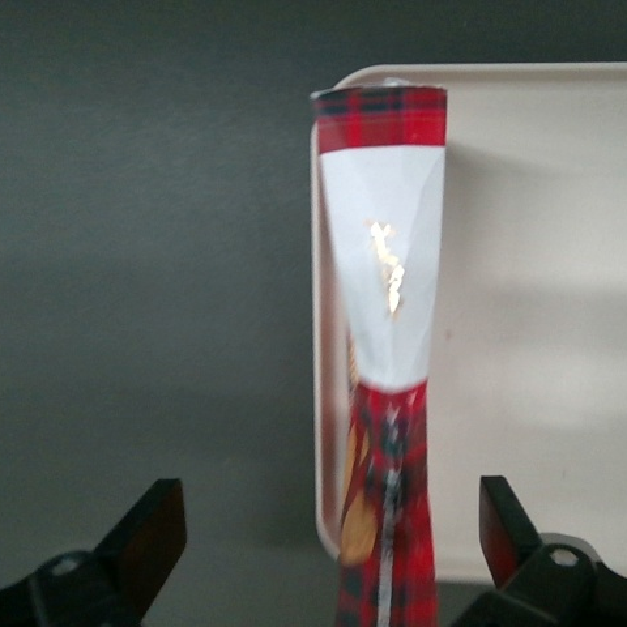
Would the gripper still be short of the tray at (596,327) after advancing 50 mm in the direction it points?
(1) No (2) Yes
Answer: (2)
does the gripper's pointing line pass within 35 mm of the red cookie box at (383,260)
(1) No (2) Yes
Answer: (1)
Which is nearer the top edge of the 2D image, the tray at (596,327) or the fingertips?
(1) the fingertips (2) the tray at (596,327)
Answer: (2)
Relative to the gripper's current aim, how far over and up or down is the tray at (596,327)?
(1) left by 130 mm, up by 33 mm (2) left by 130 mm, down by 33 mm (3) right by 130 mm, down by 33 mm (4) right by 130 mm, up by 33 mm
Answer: (4)
